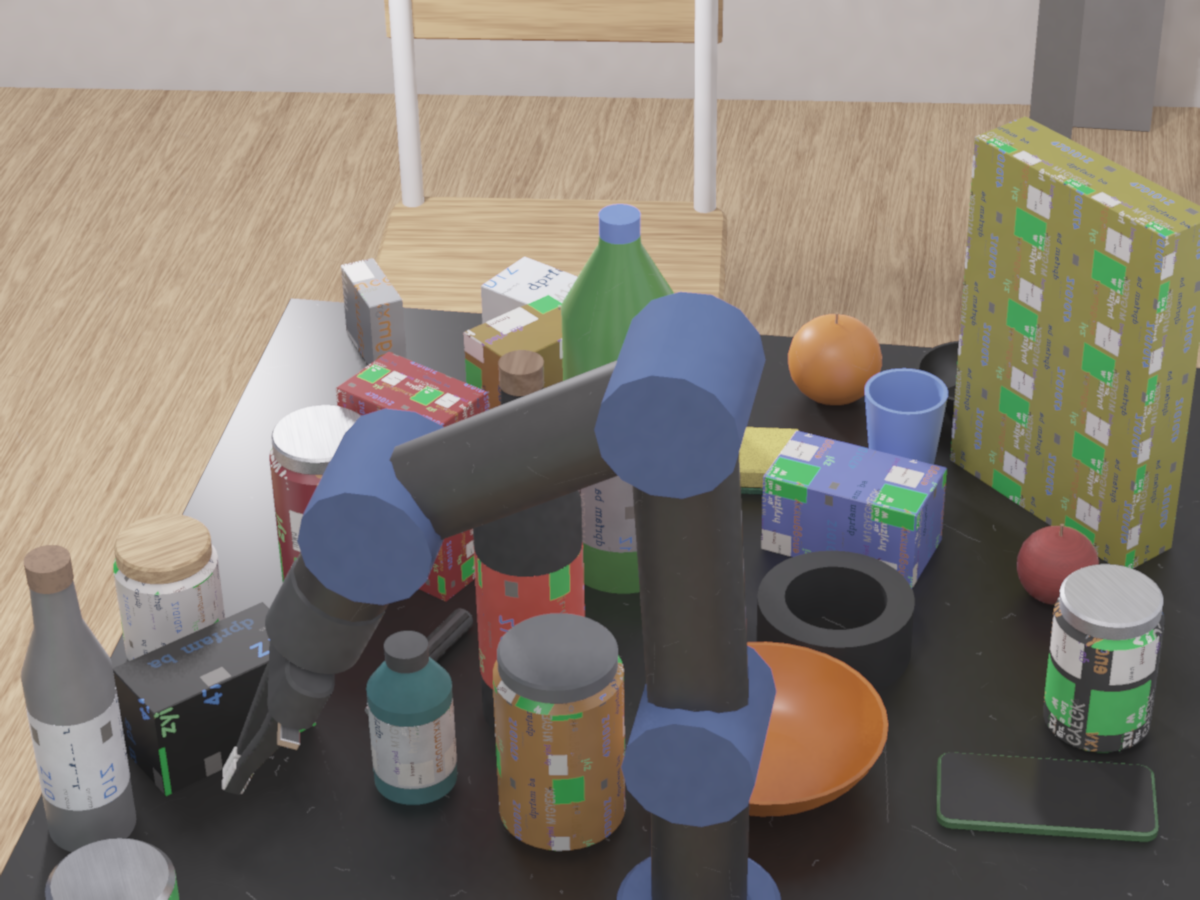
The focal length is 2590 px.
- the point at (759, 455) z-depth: 211 cm
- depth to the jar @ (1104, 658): 179 cm
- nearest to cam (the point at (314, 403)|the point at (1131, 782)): The point at (1131, 782)
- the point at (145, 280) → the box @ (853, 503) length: 234 cm
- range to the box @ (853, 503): 198 cm
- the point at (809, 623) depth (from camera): 197 cm
